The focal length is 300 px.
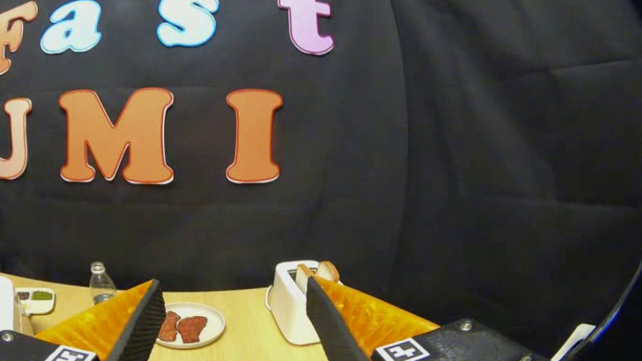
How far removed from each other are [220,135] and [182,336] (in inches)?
24.13

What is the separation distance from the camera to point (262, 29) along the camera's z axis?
79.8 cm

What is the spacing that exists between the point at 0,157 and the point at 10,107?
0.637 feet

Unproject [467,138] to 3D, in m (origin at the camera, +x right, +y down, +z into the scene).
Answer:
(0.455, -0.124, 0.815)

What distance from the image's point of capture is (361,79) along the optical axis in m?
0.953

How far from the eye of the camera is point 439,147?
910mm

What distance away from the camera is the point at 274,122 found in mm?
855

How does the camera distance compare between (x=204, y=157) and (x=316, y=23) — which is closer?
(x=204, y=157)

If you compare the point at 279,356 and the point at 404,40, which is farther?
the point at 404,40

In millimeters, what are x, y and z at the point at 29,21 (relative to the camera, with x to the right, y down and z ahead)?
(-901, -591, 461)

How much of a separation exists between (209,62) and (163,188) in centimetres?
44.2

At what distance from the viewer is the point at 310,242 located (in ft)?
3.153

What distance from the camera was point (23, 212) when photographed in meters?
0.573

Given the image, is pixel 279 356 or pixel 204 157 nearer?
pixel 279 356

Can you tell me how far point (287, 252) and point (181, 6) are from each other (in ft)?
3.118

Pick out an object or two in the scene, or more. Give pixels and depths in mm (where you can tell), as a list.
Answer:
- clear bottle [102,283]
- toaster [293,298]: 558 mm
- pale wooden table [245,354]: 517 mm
- small tray [35,299]: 462 mm
- round plate [188,326]: 566 mm

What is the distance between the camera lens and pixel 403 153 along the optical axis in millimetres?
1052

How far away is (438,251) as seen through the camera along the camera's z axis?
34.15 inches
